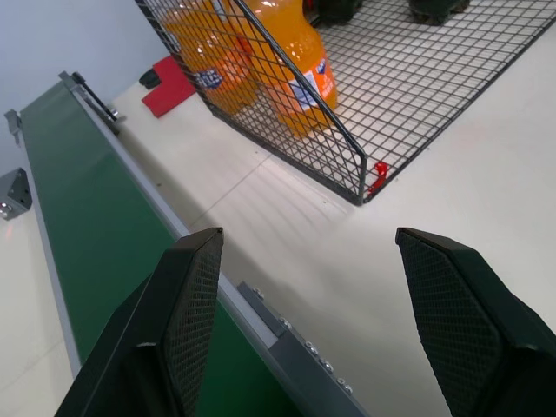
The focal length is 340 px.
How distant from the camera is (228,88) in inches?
13.91

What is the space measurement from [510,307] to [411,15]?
40.7cm

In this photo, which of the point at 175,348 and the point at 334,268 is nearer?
the point at 175,348

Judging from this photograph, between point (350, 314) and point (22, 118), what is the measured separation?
0.524 metres

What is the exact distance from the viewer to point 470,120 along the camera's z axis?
264mm

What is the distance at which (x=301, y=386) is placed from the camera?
0.129m

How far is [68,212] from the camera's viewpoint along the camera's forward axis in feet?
0.873

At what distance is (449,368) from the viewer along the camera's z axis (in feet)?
0.244

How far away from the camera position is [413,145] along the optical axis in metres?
0.270

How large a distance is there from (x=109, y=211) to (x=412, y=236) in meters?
0.215

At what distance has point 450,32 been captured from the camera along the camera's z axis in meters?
0.335

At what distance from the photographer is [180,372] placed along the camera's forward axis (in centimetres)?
6.4

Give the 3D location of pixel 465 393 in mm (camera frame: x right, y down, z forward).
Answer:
(37, 37, 68)

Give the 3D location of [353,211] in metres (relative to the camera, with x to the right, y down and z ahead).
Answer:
(0.056, 0.000, 0.258)

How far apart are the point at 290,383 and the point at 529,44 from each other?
33.1 cm

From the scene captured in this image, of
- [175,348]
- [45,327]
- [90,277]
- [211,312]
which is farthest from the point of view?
[45,327]

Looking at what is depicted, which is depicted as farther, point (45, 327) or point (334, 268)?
point (45, 327)

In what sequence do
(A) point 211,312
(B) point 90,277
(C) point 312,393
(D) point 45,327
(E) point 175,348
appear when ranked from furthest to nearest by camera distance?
(D) point 45,327 > (B) point 90,277 > (C) point 312,393 > (A) point 211,312 > (E) point 175,348

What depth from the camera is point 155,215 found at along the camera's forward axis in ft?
0.721

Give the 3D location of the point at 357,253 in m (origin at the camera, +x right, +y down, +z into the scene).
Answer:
(0.054, 0.029, 0.236)

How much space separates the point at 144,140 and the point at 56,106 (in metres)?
0.127

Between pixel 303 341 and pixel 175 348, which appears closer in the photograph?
pixel 175 348
